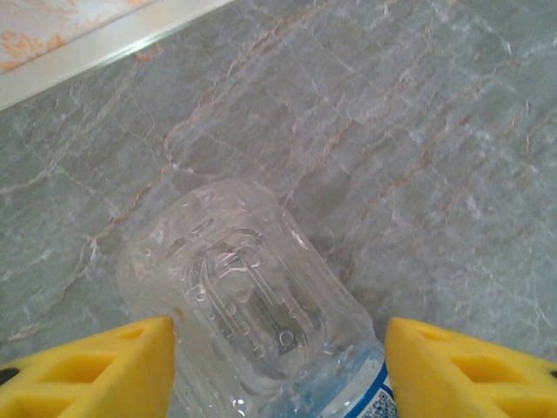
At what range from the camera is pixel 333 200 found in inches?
5.96

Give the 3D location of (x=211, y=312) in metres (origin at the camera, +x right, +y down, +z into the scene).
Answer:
(-0.029, 0.043, 0.138)

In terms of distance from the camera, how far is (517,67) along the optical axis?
0.500ft

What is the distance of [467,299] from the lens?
13.9cm

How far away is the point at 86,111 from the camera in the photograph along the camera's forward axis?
0.173m

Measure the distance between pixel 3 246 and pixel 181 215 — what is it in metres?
0.093

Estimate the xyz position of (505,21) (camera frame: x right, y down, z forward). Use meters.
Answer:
(0.104, -0.086, 0.156)

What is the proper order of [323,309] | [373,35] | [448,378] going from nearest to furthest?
[448,378]
[323,309]
[373,35]

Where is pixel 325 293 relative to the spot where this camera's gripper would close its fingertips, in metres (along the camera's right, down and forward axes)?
(0.017, 0.000, 0.045)

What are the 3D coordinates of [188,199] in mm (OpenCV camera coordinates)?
(-43, -3, 158)

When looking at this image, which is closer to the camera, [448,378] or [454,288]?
[448,378]

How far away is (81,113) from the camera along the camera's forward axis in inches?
6.80

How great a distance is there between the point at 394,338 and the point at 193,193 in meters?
0.107

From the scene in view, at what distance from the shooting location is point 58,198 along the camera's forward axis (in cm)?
16.6

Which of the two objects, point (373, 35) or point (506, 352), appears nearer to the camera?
point (506, 352)

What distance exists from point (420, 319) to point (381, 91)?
0.102 metres

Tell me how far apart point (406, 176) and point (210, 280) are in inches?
3.76

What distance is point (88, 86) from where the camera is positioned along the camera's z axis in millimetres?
175

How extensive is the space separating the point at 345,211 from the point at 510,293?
2.92 inches

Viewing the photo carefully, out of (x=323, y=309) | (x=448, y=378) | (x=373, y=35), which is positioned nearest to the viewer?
(x=448, y=378)

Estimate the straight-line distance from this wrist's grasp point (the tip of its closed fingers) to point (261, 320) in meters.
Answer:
0.044

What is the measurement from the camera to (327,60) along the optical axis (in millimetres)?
163

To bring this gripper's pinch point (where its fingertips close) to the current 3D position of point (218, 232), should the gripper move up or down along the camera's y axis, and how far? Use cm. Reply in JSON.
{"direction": "up", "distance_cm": 2.4}

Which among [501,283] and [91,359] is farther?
[501,283]

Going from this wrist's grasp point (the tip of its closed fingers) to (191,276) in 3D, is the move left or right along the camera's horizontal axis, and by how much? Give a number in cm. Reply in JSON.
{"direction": "left", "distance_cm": 3.8}

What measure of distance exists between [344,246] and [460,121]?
0.077 metres

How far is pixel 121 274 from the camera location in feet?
0.512
